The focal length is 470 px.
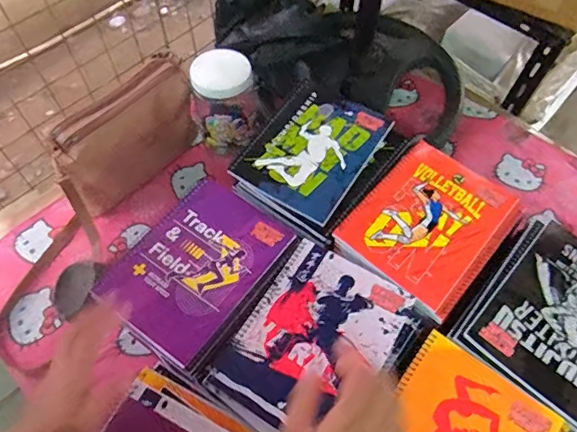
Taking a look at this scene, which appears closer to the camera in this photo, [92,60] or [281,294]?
[281,294]

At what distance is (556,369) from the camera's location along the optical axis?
484 millimetres

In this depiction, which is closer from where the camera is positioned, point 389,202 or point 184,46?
point 389,202

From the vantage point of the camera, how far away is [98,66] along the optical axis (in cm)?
76.6

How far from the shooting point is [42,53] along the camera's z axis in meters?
0.68

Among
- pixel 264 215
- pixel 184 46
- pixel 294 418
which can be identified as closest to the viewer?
pixel 294 418

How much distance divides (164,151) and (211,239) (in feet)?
0.94

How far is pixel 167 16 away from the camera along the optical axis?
32.28 inches

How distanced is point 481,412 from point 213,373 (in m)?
0.28

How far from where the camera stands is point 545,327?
507mm

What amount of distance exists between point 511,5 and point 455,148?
244 millimetres

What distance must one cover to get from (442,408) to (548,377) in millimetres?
117

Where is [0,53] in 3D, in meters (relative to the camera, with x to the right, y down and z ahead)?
(-0.393, -0.223, 0.637)

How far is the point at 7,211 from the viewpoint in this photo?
0.78 meters

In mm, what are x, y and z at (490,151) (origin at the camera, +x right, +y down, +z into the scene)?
(363, -117, 837)

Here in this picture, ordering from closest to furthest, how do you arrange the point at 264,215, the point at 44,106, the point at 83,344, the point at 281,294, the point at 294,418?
the point at 294,418
the point at 83,344
the point at 281,294
the point at 264,215
the point at 44,106

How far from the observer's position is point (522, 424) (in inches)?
18.12

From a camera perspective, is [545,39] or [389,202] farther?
[545,39]

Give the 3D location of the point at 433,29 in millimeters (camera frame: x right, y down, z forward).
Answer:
(329, -424, 1060)

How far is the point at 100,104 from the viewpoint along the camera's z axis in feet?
2.25

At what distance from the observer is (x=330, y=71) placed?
808mm

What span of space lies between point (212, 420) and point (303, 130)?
1.247 ft

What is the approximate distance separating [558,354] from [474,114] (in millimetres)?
518
